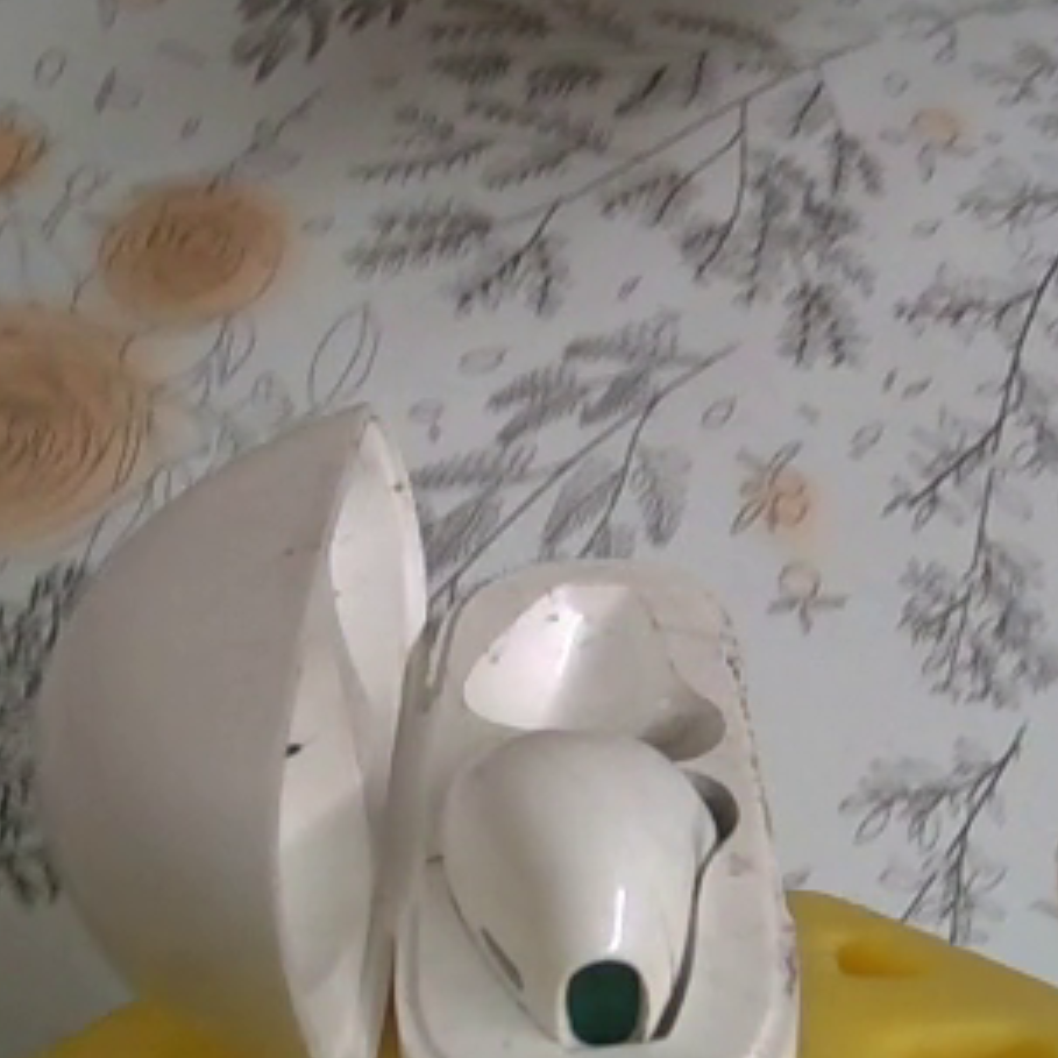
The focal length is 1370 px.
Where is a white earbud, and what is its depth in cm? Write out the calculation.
Position in the image: (577, 836)
Edge pixels: (533, 1019), (602, 734)
Apparent size = √((602 − 533)² + (1019 − 734)²) = 293 px
Actual size ≈ 1.4 cm
Distance from the camera = focal length × actual size ÷ apparent size = 1370 × 1.4 ÷ 293 = 6.5 cm
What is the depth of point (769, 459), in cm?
20.6
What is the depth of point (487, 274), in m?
0.218
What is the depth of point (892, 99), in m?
0.260
